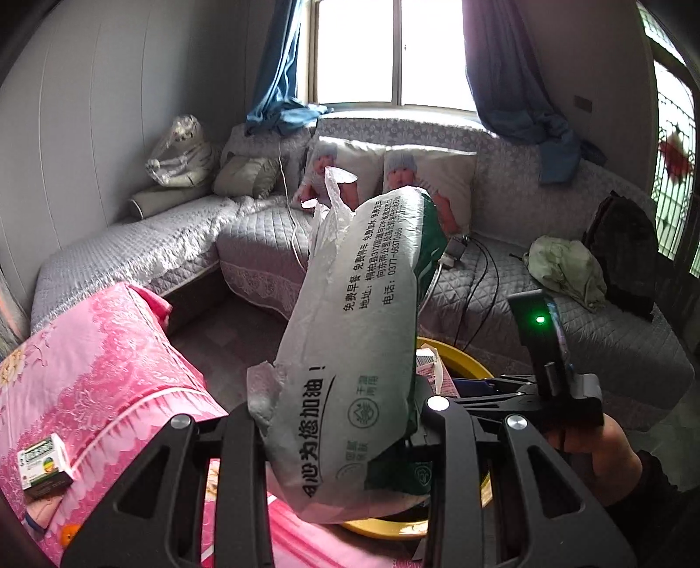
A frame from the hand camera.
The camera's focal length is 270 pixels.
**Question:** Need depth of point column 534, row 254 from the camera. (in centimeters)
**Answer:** 74.1 cm

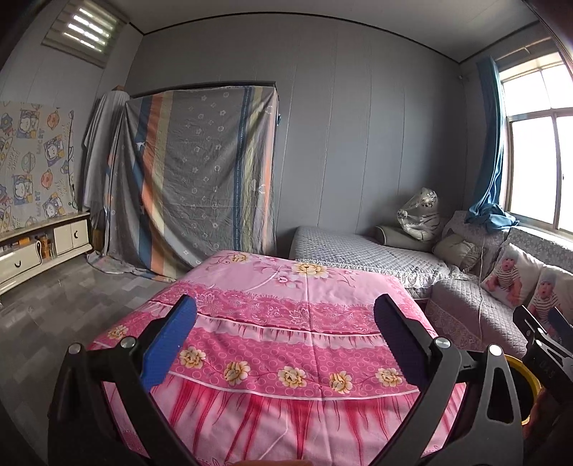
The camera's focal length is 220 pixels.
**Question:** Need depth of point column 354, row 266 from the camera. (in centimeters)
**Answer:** 119.0 cm

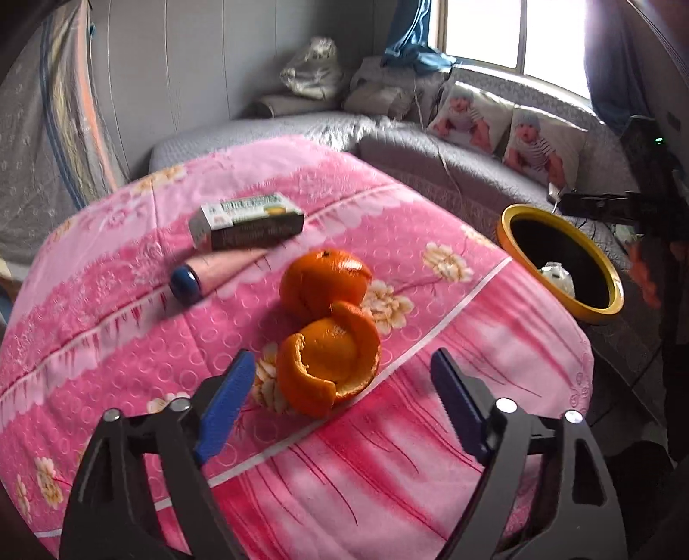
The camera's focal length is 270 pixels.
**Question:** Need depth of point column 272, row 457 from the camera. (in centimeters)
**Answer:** 11.5 cm

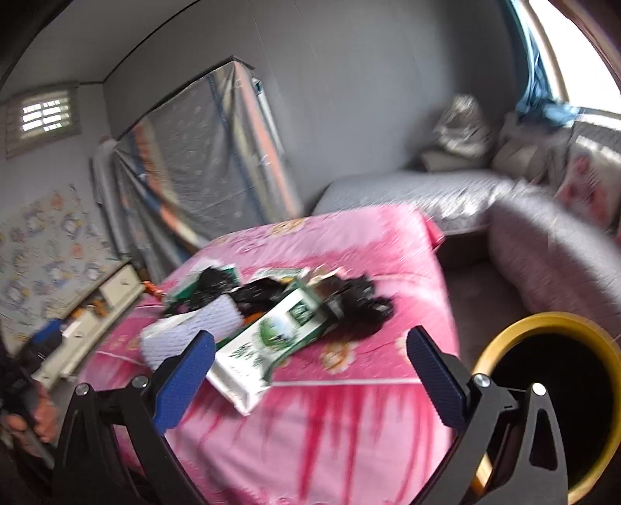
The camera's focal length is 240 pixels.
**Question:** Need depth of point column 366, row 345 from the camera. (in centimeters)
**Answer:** 24.2 cm

